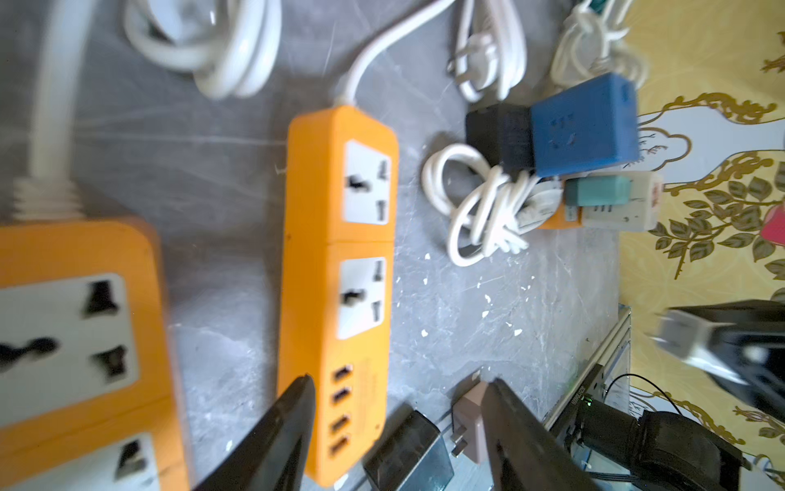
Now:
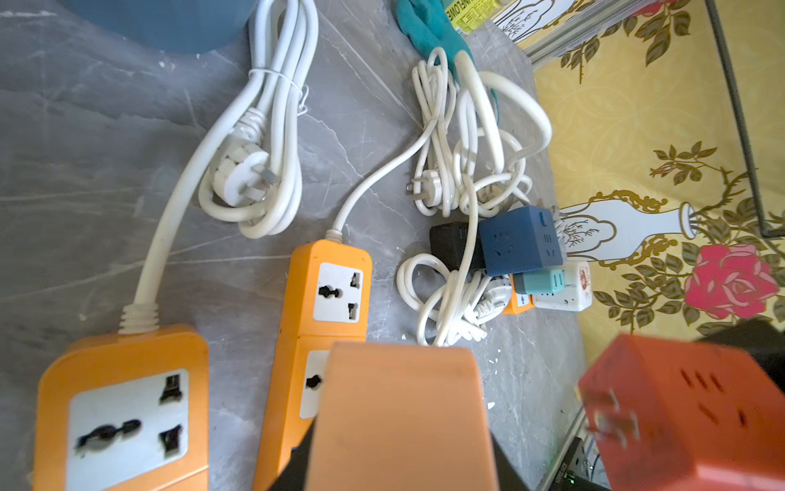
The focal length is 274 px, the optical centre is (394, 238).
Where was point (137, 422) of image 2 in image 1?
[52, 341]
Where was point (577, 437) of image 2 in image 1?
[598, 364]
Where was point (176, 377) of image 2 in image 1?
[104, 284]
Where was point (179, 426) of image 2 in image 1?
[121, 347]
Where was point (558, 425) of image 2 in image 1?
[581, 353]
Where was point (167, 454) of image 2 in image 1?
[110, 380]
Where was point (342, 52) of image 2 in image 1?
out of view
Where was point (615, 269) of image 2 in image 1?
[676, 195]
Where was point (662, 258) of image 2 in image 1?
[746, 182]
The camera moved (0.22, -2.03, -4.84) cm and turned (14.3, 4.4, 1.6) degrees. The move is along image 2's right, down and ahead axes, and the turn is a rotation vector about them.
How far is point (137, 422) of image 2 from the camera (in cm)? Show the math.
Match in image 1: (52, 341)
Lens distortion: small, but non-square pixels can throw off triangulation
Depth ~ 10.7 cm
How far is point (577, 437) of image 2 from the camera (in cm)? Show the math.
Match in image 1: (598, 364)
Lens distortion: small, but non-square pixels can throw off triangulation
Depth ~ 47.9 cm
